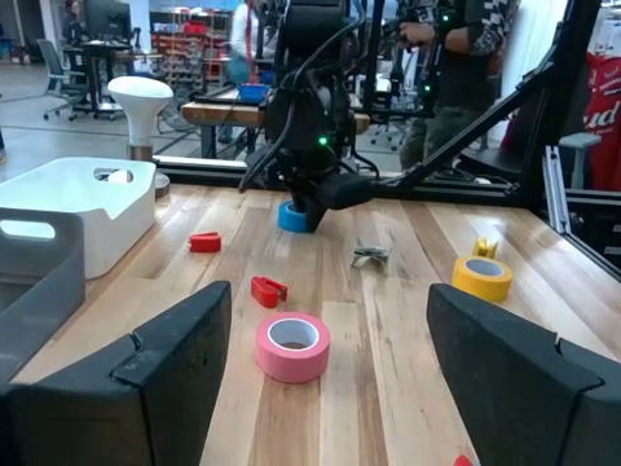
Question: Which way should the wrist shift in the image, right or left, to go from hovering above the pink tape roll near (293, 335) to hovering above the yellow tape roll near (483, 276)?
Answer: Right.

Question: If the photo were mistakenly rotated 180 degrees and then flipped top-to-bottom, which side of centre would the white bin near (57, 188) be on, right or left?
Answer: Right.

Question: Copying the photo's arrangement of the yellow tape roll near (483, 276) and the pink tape roll near (293, 335) onto a shelf, which side would the yellow tape roll near (483, 276) occupy, right or left?
Answer: Right.

